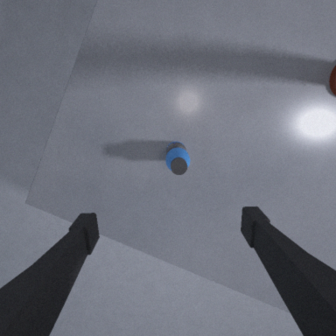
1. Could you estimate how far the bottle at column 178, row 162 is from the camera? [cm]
37.5 centimeters
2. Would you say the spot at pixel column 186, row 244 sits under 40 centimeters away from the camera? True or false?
false
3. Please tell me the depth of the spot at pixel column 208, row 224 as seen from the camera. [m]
0.579 meters
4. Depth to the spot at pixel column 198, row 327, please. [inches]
62.5 inches
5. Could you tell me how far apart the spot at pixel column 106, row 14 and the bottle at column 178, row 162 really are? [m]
0.353 meters
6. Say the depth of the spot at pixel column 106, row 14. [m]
0.452 meters
